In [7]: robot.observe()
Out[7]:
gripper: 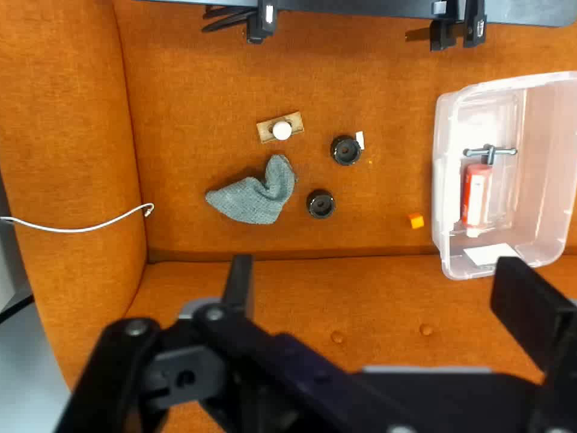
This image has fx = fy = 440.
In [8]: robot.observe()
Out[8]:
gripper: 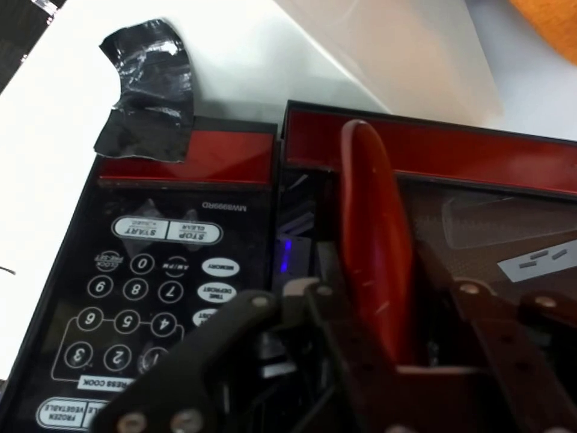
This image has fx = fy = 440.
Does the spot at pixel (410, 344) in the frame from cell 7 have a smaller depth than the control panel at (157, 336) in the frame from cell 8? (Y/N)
N.
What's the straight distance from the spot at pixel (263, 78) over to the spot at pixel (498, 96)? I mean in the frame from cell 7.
21.7 in.
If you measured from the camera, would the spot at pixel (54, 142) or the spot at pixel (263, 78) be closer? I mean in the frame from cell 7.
The spot at pixel (54, 142).
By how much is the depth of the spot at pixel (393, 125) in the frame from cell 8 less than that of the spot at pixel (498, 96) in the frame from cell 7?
30.3 in.
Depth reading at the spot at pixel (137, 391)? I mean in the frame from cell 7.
3.4 in.
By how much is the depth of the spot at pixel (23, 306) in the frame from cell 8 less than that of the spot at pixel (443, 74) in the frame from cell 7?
15.4 in.
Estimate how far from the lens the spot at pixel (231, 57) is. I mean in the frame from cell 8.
10.1 in.
